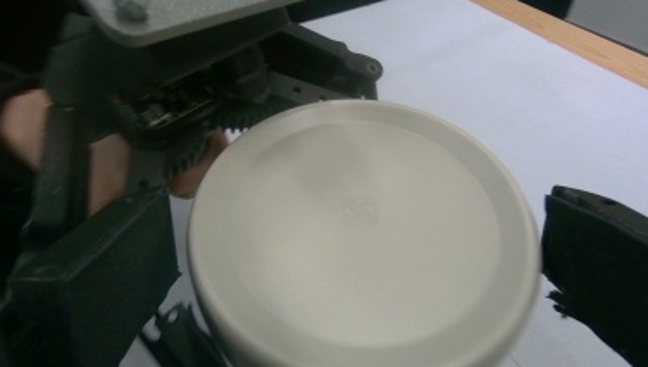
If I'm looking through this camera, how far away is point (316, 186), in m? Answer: It's about 0.086 m away.
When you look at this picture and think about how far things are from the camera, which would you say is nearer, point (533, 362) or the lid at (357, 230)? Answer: The lid at (357, 230), I think.
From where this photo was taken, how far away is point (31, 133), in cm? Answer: Around 16.9 cm.
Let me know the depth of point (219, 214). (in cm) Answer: 8.0 cm.
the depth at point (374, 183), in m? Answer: 0.087 m or so.
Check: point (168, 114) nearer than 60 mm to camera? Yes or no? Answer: no
